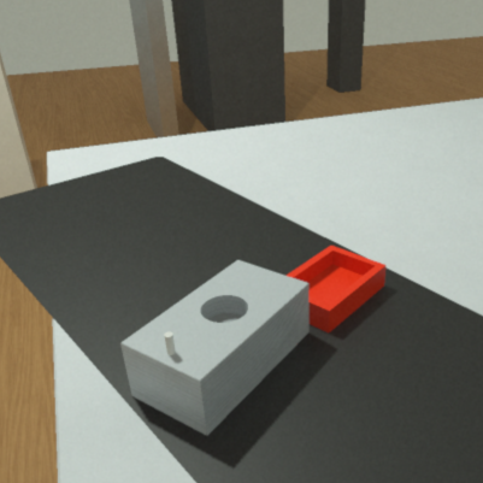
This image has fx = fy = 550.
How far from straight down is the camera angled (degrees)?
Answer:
62
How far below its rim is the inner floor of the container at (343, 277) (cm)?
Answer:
1.6
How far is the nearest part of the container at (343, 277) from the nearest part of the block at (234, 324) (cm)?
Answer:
1.0
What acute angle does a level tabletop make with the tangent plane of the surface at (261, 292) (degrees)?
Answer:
0
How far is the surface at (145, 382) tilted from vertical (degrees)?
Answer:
0
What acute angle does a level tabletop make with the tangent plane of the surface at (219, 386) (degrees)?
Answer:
90
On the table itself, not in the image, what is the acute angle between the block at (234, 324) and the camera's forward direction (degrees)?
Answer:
39
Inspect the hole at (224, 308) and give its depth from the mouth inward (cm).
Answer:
1.7
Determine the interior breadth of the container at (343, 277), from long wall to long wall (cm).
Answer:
4.9
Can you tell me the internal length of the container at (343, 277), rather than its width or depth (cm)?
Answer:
7.9
